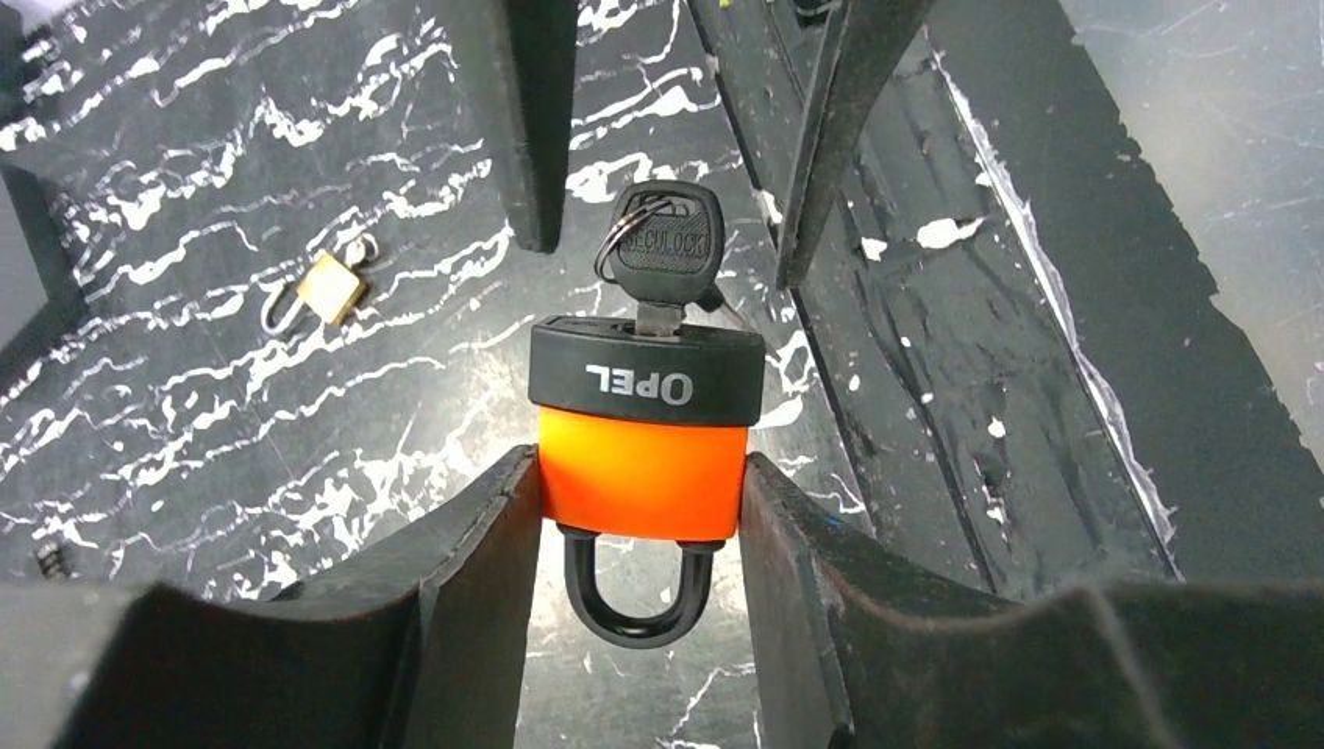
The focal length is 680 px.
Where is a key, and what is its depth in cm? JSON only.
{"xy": [664, 242], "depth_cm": 13.0}
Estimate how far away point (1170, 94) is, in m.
0.281
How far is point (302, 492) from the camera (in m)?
0.388
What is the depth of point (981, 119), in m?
0.304
